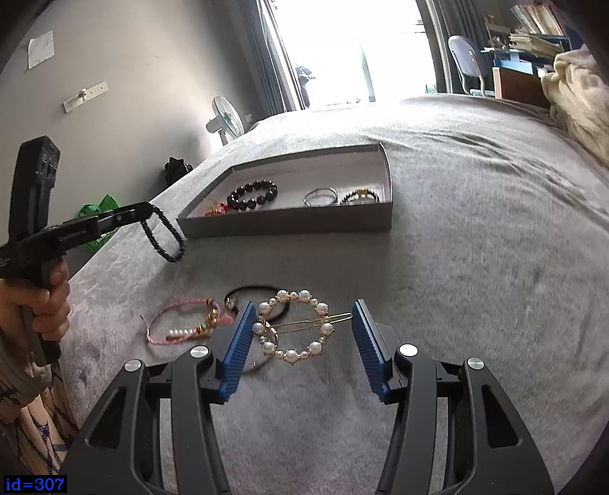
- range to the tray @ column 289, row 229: 0.266 meters
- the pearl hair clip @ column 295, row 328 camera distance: 0.173 meters
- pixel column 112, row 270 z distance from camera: 0.319 meters
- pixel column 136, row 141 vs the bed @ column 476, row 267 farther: pixel column 136, row 141
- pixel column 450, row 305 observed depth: 0.148 meters
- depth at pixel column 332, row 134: 0.563 meters
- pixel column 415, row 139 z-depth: 0.418 meters
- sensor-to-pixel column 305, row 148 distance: 0.519 meters
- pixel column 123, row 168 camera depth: 1.136 meters
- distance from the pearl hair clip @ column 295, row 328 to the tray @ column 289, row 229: 0.125 meters
